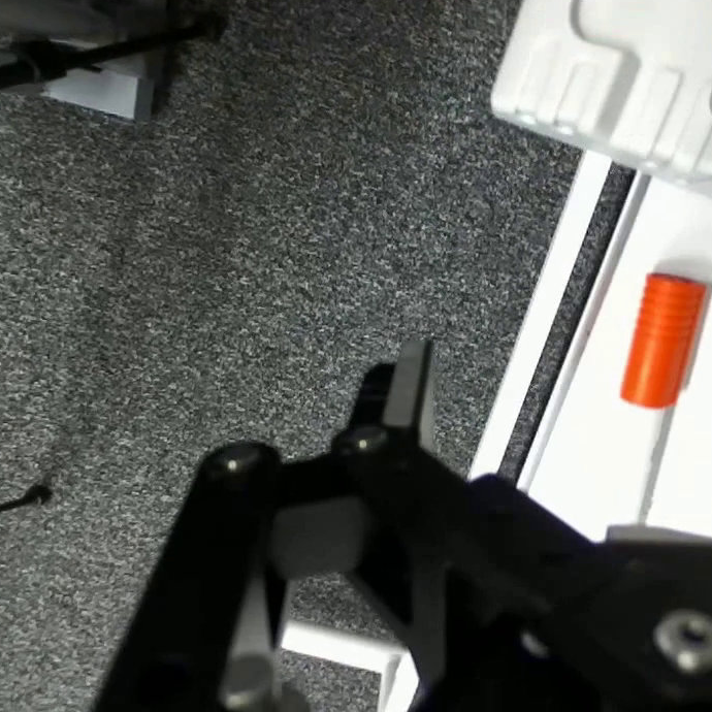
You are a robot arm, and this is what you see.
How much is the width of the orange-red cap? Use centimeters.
1.8
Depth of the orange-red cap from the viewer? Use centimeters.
22.0
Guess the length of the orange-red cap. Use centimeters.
4.3
